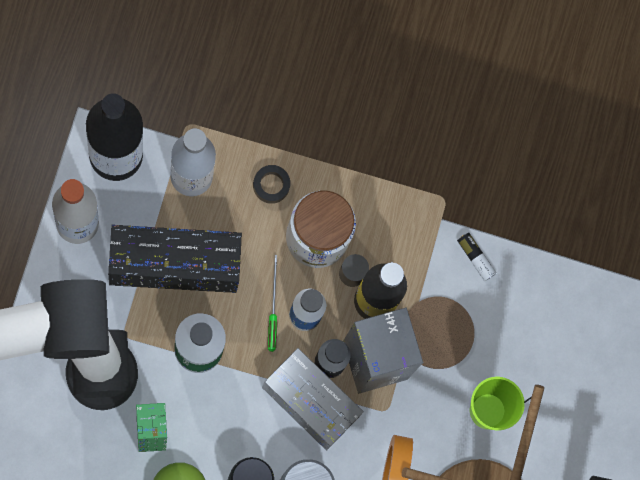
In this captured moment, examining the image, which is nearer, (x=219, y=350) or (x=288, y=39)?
(x=219, y=350)

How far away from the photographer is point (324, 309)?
3.182 m

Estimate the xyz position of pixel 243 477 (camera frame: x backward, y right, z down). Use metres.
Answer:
(-3.135, -0.102, 0.318)

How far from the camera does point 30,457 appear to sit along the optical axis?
3.220 meters

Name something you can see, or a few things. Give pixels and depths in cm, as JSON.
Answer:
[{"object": "cup", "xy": [496, 404], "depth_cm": 312.6}, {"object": "screwdriver", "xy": [273, 317], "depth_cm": 326.6}]

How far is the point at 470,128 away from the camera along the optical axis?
4039 mm

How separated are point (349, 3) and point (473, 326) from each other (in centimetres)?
95.0

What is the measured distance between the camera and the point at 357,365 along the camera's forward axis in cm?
318.6

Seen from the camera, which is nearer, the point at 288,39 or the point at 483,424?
the point at 483,424

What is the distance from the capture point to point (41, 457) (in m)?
3.221

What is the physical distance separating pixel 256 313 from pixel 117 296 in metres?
0.195

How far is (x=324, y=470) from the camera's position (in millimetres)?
3136

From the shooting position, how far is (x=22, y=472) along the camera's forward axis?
126.60 inches

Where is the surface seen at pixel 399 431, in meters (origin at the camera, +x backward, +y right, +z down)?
(-3.264, 0.111, 0.267)

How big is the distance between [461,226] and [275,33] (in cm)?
84.3

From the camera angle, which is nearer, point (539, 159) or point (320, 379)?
point (320, 379)

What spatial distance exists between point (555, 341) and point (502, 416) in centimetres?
22.0

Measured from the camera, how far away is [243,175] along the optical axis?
331.1 centimetres
